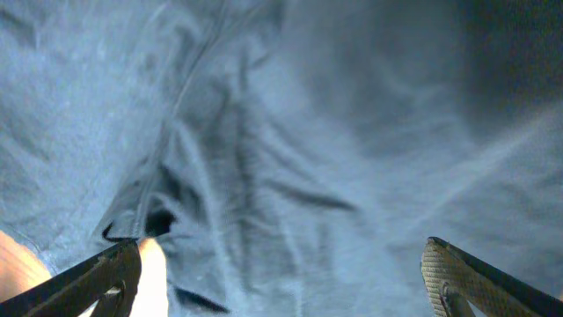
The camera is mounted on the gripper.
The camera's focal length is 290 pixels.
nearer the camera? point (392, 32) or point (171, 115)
point (392, 32)
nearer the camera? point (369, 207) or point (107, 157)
point (369, 207)
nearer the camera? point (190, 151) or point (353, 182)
point (353, 182)
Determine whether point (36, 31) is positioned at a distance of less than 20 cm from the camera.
nope
